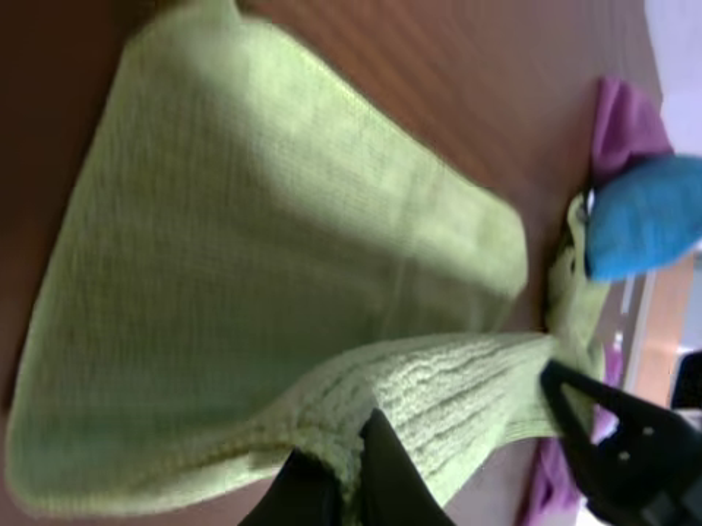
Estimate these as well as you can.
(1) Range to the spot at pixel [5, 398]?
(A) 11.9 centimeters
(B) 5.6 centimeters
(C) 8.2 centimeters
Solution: (A)
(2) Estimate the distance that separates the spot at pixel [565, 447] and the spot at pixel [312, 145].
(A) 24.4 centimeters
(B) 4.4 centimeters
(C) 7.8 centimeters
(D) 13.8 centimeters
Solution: (A)
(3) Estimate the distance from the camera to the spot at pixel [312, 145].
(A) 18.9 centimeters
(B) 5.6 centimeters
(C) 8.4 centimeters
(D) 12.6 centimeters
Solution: (A)
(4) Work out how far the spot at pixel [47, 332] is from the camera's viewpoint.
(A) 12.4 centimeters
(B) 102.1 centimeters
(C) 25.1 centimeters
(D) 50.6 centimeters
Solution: (A)
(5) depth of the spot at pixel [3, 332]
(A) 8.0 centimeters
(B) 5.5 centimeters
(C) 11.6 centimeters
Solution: (C)
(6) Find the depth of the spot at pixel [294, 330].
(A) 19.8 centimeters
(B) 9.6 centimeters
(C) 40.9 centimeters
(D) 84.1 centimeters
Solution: (A)
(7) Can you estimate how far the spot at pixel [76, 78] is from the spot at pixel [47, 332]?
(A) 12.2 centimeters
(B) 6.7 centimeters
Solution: (B)
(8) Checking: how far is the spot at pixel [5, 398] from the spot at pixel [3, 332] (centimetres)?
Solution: 1.7 centimeters.
